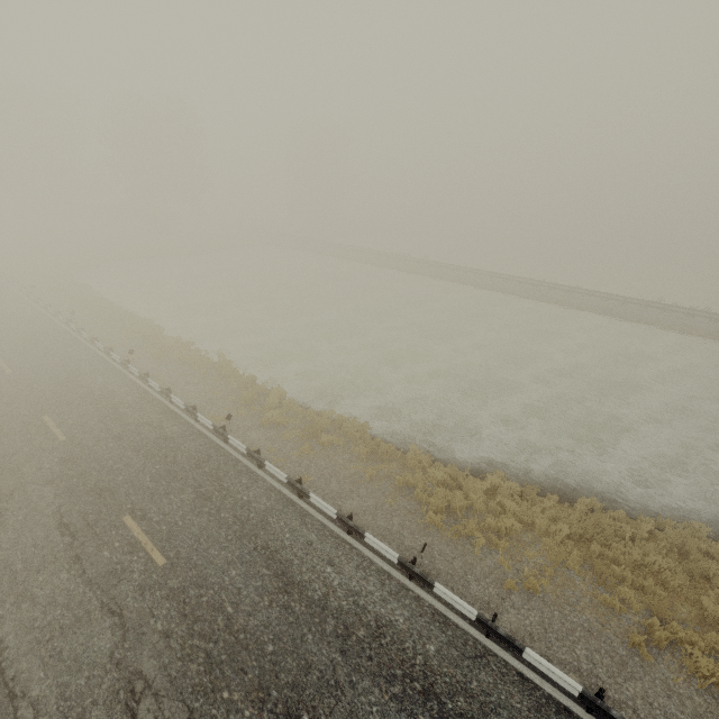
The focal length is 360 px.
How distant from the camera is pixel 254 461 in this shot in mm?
12797

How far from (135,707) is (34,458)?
933 cm

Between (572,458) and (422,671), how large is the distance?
10137mm

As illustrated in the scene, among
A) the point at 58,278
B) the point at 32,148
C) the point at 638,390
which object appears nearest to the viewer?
the point at 638,390

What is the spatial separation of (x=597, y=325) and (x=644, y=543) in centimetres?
2259

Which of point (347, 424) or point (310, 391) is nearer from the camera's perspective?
point (347, 424)

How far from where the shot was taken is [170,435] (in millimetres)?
13609

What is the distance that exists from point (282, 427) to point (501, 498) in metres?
8.45

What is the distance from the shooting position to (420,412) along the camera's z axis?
16.7 metres

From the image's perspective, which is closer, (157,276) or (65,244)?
(157,276)

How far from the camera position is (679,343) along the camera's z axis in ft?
83.4

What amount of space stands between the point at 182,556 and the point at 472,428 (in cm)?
1166

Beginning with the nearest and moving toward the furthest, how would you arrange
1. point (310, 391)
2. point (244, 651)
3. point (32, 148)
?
point (244, 651), point (310, 391), point (32, 148)

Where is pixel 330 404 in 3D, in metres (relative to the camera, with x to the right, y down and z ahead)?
(-1.34, 2.13, 16.86)

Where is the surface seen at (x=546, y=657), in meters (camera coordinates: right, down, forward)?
(4.07, 6.49, 7.82)

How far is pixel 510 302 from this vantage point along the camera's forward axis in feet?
109

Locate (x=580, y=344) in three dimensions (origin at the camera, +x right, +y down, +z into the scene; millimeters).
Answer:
(15256, -1048, 24844)

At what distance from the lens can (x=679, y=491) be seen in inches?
503

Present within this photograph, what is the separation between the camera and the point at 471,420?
16281mm

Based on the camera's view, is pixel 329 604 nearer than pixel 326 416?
Yes

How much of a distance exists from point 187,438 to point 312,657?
878 centimetres

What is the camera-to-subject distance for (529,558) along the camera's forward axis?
9891mm

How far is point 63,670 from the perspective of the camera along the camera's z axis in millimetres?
7164
